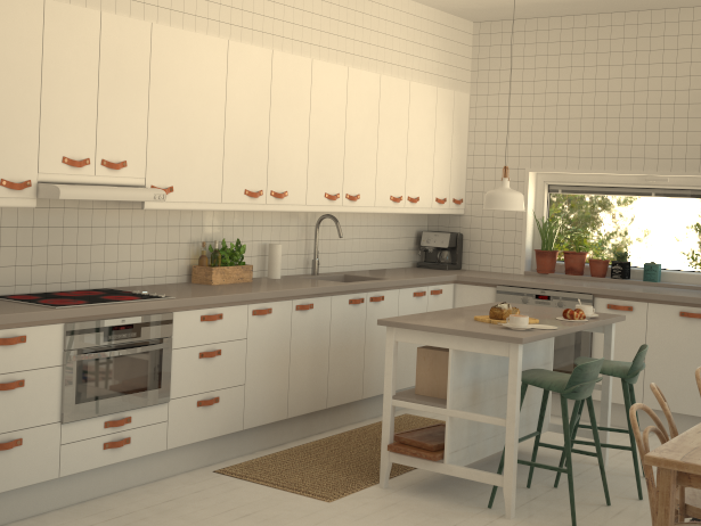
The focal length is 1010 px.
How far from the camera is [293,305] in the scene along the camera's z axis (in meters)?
5.89

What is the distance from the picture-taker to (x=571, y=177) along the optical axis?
7742 mm

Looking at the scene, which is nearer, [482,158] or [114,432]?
[114,432]

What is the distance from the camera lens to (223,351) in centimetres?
540

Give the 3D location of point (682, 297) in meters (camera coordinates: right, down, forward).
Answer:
(2.12, 0.22, 6.60)

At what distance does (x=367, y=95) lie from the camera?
22.3 feet

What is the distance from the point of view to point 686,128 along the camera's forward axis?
7120mm

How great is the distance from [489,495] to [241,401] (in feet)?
4.62

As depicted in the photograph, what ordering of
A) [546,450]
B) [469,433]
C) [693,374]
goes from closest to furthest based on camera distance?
[469,433]
[546,450]
[693,374]

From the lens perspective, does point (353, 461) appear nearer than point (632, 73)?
Yes

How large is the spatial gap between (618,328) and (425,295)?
1.31m

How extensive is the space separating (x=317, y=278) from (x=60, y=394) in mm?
2599

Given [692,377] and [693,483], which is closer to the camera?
[693,483]

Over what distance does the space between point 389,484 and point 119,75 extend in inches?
98.3

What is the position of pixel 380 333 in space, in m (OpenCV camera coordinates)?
(0.19, 0.46, 6.72)

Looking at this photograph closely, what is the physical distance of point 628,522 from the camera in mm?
4910

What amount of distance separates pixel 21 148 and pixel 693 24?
15.7 ft

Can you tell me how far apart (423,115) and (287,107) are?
1650 millimetres

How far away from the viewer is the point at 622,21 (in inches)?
289

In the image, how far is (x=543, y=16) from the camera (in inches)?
301

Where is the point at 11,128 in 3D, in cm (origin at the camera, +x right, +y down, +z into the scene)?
(-150, -60, 441)

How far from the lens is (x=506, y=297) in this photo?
728 cm

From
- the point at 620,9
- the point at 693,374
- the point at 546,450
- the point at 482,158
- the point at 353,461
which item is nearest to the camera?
the point at 353,461
